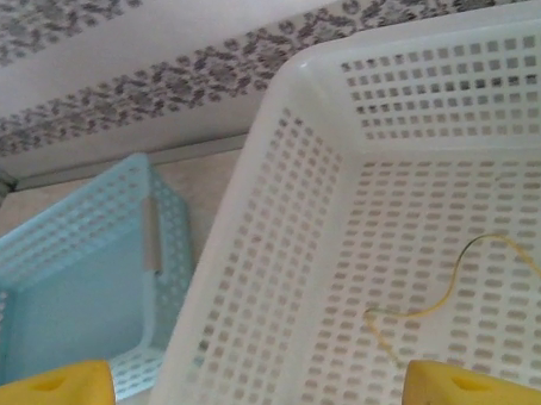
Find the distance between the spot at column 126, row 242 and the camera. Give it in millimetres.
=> 530 mm or so.
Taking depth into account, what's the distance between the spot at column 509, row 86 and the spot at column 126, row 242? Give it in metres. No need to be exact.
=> About 0.41 m.
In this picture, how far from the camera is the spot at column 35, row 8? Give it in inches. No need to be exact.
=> Close to 18 in.
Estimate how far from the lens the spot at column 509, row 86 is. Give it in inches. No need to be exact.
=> The depth is 13 in.
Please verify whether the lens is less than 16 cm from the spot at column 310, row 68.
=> Nope
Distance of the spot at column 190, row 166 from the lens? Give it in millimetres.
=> Looks like 548 mm.
